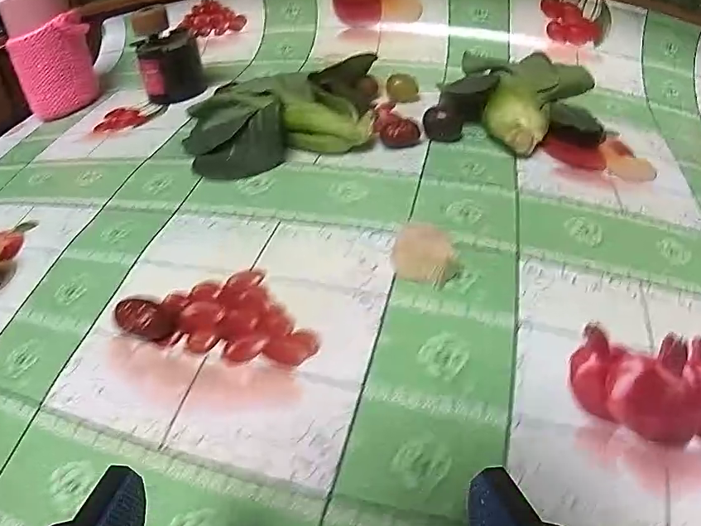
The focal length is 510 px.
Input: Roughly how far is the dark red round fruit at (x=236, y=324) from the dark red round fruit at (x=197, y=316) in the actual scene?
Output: 2.1 cm
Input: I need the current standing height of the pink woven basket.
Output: 9.5 cm
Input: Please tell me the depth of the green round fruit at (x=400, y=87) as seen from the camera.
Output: 35.3 cm
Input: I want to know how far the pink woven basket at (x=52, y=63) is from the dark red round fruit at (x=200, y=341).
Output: 37.6 cm
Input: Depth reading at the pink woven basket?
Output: 39.7 cm
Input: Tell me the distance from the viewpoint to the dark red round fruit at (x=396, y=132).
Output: 30.5 cm
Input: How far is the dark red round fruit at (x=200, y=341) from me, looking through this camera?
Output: 22.1 cm
